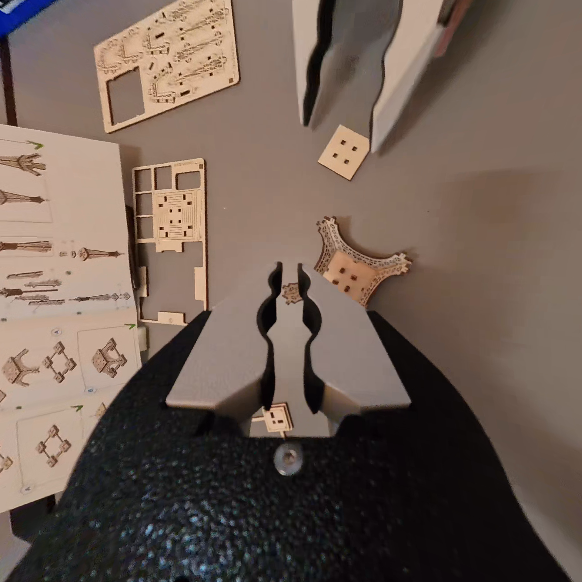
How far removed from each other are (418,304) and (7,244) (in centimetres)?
35.6

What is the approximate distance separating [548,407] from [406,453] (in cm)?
19.9

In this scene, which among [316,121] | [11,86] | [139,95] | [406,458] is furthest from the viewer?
[11,86]

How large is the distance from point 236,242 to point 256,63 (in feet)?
0.51

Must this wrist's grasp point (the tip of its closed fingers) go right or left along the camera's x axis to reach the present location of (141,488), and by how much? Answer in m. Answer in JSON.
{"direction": "left", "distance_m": 0.028}

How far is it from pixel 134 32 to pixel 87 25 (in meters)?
0.07

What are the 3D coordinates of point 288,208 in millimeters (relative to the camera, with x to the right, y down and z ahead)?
(-2, -73, 217)

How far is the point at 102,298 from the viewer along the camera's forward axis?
0.25 m

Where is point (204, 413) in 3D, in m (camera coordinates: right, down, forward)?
(-0.022, 0.031, 0.062)

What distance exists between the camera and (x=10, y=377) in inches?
8.95

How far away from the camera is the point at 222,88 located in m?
0.23

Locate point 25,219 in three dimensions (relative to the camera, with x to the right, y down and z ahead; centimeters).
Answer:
(-23.8, -6.4, 22.0)

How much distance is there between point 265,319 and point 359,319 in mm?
37

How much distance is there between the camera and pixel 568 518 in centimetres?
17.1

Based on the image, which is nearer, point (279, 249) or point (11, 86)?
point (279, 249)

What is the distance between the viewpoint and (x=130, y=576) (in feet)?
0.12

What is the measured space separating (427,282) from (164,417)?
191mm

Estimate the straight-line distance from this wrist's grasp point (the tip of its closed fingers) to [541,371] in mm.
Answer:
190

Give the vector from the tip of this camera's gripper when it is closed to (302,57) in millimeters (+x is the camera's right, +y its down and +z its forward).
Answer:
(7, -137, 6)

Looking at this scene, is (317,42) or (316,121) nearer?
(317,42)

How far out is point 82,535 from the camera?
0.134 feet

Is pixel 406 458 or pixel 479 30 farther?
pixel 479 30

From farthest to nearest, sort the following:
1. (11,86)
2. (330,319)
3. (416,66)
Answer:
(11,86) > (416,66) > (330,319)

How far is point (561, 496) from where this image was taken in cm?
17.2

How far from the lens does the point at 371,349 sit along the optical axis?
0.262ft

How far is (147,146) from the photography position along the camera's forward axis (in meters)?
0.26

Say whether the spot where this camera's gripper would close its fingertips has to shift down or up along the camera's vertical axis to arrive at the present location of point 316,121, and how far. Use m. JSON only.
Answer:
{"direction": "up", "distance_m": 0.127}
